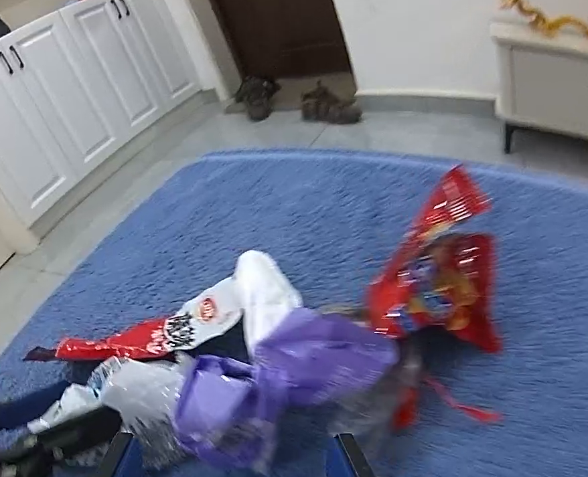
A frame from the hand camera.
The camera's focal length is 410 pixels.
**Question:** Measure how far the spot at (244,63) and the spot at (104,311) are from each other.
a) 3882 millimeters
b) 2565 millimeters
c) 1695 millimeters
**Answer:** b) 2565 millimeters

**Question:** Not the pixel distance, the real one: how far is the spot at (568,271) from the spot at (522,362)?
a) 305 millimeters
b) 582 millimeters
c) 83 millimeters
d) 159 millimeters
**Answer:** c) 83 millimeters

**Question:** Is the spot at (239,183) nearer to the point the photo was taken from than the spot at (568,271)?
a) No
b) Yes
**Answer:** a) No

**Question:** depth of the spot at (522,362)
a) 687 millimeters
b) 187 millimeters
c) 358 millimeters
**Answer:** b) 187 millimeters

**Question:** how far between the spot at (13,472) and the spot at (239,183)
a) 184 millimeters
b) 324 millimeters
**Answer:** b) 324 millimeters

